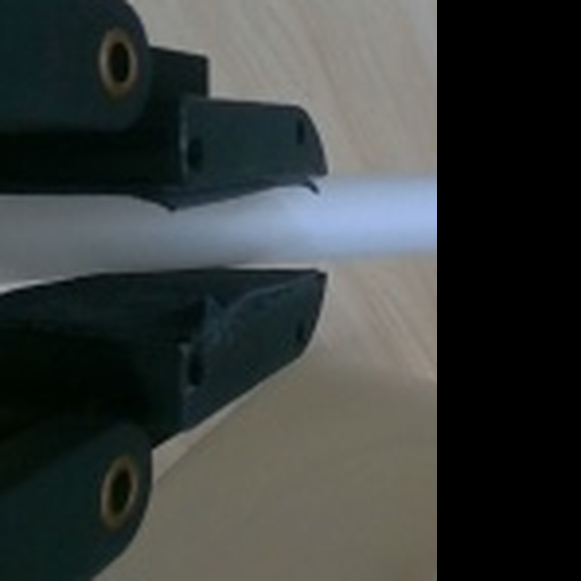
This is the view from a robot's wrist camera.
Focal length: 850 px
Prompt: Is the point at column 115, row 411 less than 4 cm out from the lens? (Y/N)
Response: N

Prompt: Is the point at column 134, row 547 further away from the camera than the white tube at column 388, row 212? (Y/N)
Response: Y

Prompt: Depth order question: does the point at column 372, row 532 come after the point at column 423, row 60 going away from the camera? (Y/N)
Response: N

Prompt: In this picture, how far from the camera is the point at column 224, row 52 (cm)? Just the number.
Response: 23.7

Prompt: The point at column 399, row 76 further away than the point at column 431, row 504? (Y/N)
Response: Y

